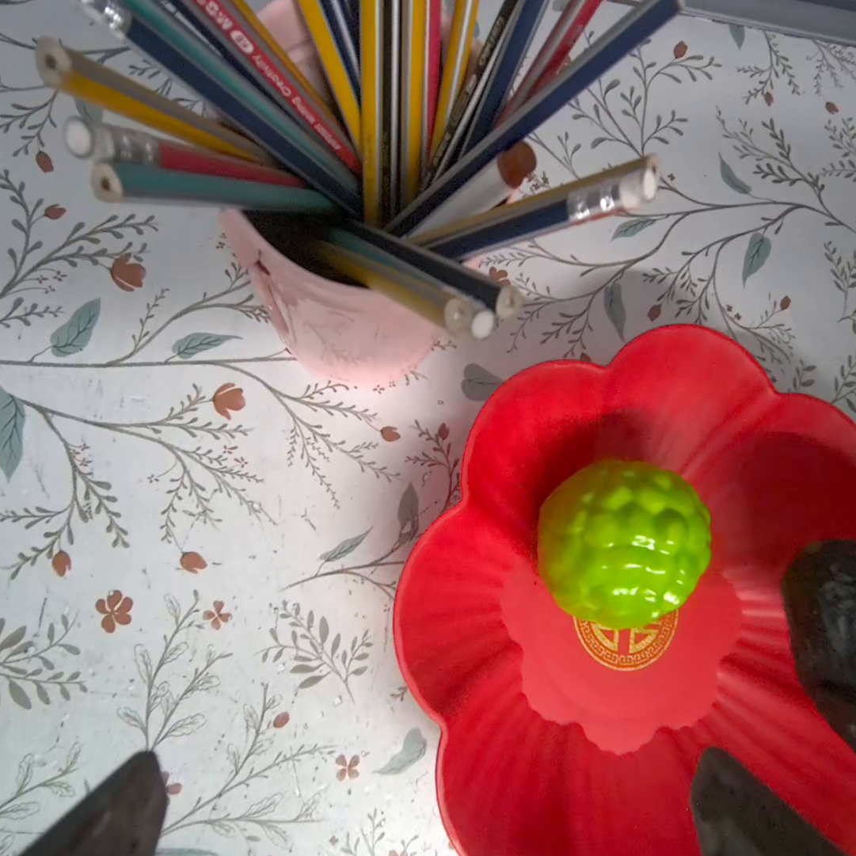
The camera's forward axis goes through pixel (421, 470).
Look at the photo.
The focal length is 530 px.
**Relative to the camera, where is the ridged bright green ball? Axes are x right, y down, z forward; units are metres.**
[0.078, 0.026, 0.212]

